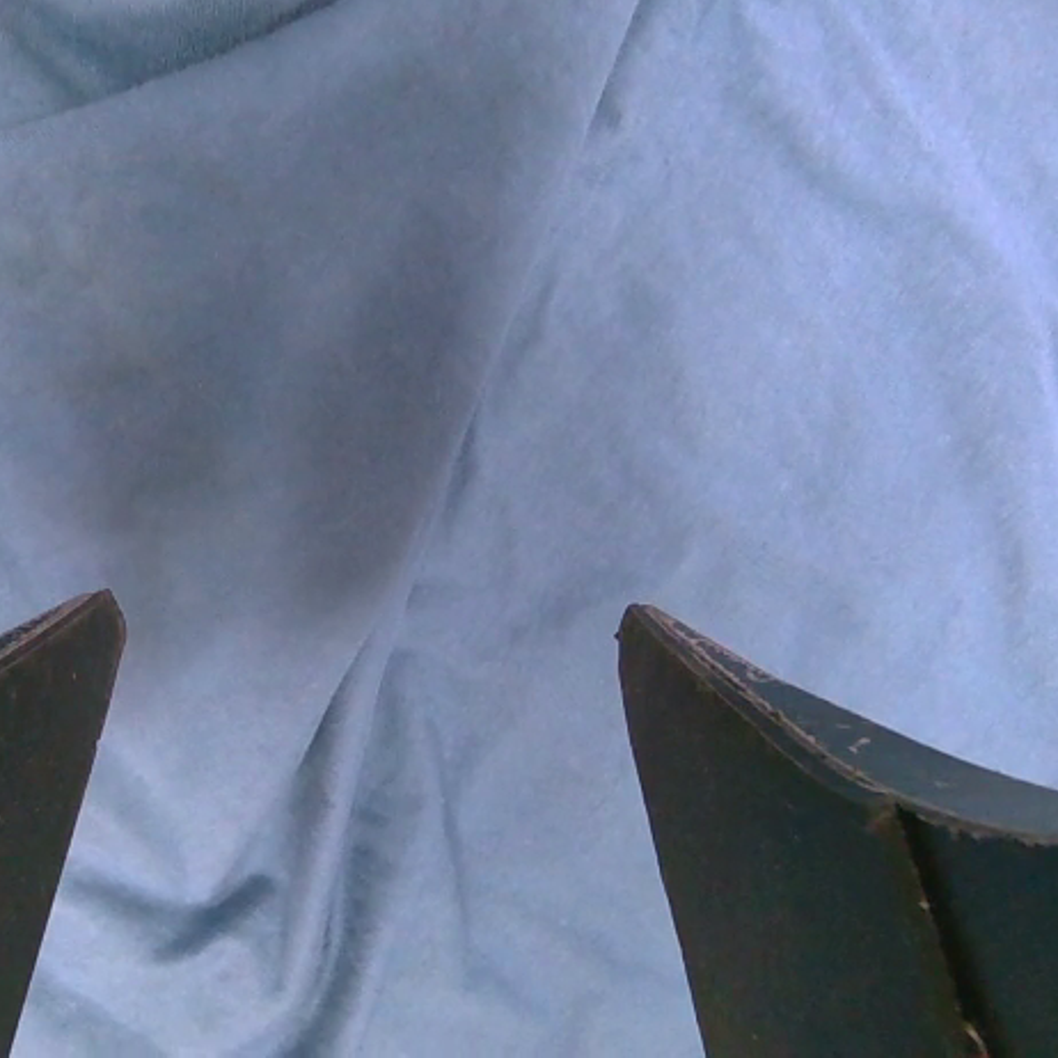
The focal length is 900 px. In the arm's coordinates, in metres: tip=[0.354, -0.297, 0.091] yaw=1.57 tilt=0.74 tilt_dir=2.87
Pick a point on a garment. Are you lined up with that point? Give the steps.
Garment: at (390, 319)
Going straight down, the gripper lands at: (311, 540)
Offset right in the picture ≈ 0.019 m
Offset up in the picture ≈ 0.052 m
Picture right, in the arm's axes = (cos(yaw), sin(yaw)) = (cos(1.57), sin(1.57)) = (0.001, 1.000)
Picture up, in the arm's axes = (-sin(yaw), cos(yaw)) = (-1.000, 0.001)
Move = offset right × picture right + offset up × picture up = 0.019 × (0.001, 1.000) + 0.052 × (-1.000, 0.001) = (-0.052, 0.019) m
Goal = tip + move = (0.354, -0.297) + (-0.052, 0.019) = (0.302, -0.278) m
Length of the move = √((-0.052)² + 0.019²) = 0.055 m
Lined up (within 0.02 m)? 0.055 ≥ 0.02, so no
